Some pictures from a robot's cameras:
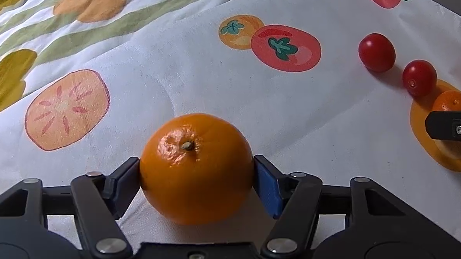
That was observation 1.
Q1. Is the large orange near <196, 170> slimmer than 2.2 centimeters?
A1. no

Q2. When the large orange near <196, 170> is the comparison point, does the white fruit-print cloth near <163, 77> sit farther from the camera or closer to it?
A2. farther

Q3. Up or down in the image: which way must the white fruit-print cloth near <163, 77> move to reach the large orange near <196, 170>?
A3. down

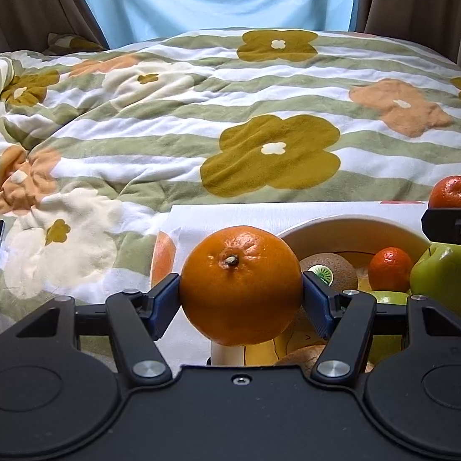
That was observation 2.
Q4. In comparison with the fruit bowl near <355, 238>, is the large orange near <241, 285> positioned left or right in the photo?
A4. left

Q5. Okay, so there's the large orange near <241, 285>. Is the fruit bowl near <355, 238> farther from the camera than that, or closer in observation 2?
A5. farther

